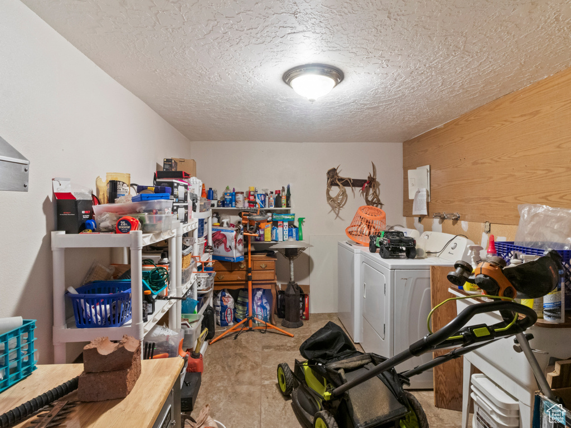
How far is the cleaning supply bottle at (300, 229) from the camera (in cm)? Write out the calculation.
Opposite edges: (301, 217), (299, 240)
Real size ≈ 30.3 cm
Size in pixels = √((301 - 299)² + (240 - 217)²) = 23 px
Focal length ≈ 300 px
Distance from the camera = focal length · real size / size in pixels = 300 · 30.3 / 23 = 395.2 cm
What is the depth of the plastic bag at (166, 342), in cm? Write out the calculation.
Opposite edges: (144, 337), (179, 343)
Real size ≈ 22.3 cm
Size in pixels = √((179 - 144)² + (343 - 337)²) = 36 px
Distance from the camera = focal length · real size / size in pixels = 300 · 22.3 / 36 = 185.8 cm
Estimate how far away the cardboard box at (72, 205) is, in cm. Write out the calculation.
Opposite edges: (68, 178), (68, 233)
Real size ≈ 25.3 cm
Size in pixels = 233 - 178 = 55 px
Distance from the camera = focal length · real size / size in pixels = 300 · 25.3 / 55 = 138.0 cm
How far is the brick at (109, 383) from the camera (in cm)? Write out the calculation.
Opposite edges: (77, 389), (139, 375)
Real size ≈ 18.6 cm
Size in pixels = √((139 - 77)² + (389 - 375)²) = 64 px
Distance from the camera = focal length · real size / size in pixels = 300 · 18.6 / 64 = 87.2 cm
